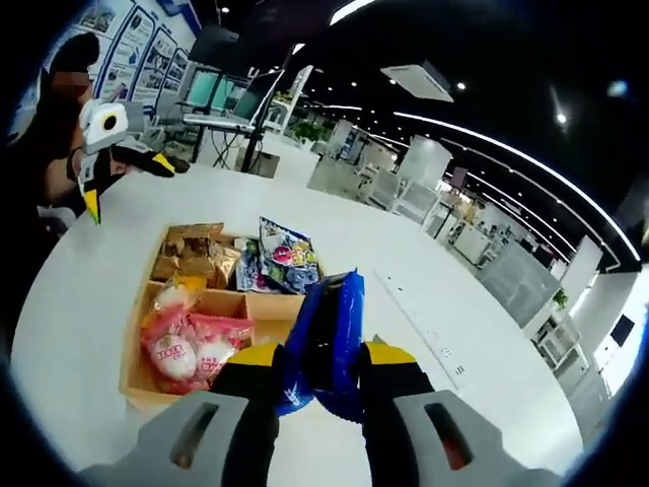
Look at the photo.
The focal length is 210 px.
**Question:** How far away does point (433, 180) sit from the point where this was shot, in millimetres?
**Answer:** Its depth is about 4616 millimetres.

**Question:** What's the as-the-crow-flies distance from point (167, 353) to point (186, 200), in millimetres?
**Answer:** Approximately 356 millimetres.

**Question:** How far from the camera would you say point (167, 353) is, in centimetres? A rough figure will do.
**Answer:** About 10 centimetres.

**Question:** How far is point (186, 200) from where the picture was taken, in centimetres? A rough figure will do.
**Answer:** The depth is 36 centimetres.

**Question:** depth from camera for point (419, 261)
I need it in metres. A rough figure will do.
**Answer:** I'd estimate 0.57 metres.

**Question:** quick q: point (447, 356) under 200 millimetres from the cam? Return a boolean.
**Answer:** false

